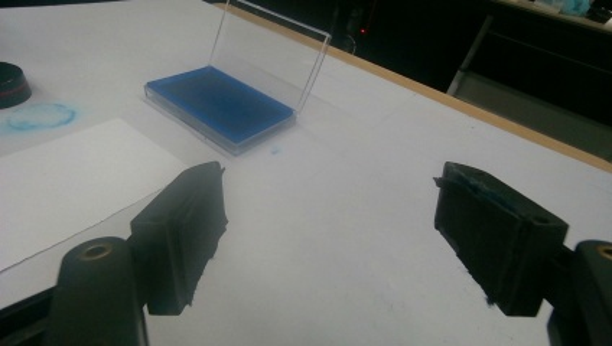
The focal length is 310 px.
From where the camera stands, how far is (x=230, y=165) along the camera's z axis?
269 millimetres

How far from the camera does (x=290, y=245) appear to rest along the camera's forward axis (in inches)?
8.53

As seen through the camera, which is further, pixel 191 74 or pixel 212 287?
pixel 191 74

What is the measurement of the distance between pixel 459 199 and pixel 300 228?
154 mm

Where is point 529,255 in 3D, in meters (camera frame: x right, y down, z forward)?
(0.048, 0.018, 0.067)

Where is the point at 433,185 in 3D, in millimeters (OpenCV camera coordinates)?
(122, 12, 298)

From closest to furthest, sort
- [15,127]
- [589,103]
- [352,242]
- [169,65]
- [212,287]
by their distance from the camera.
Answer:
[212,287], [352,242], [15,127], [169,65], [589,103]

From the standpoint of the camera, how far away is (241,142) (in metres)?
0.276

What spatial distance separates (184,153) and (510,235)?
0.831 ft

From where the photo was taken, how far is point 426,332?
0.609ft

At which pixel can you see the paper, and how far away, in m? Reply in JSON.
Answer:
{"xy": [71, 179], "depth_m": 0.227}

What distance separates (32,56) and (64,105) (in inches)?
4.71

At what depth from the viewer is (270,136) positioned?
1.016 feet

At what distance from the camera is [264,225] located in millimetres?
226

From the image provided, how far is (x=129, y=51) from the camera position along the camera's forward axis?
405 millimetres

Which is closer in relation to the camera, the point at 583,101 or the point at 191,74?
the point at 191,74

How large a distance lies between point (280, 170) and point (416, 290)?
142mm

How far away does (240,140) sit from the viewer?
27.5 cm
